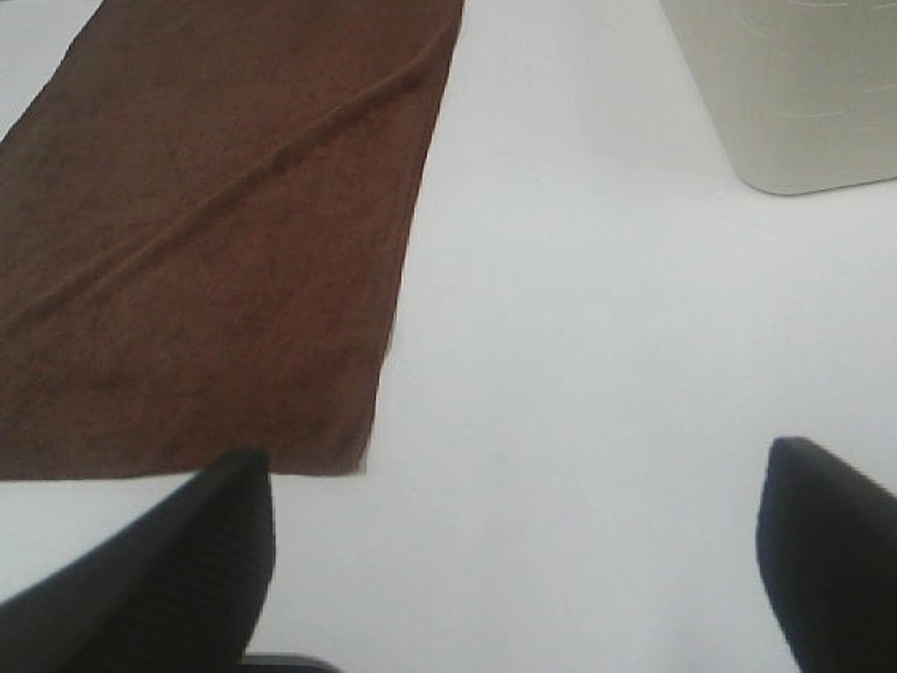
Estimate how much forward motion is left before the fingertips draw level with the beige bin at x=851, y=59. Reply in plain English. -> The forward offset of the beige bin at x=851, y=59 from the gripper's fingertips along the tool axis is 11.9 in.
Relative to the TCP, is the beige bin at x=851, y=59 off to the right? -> yes
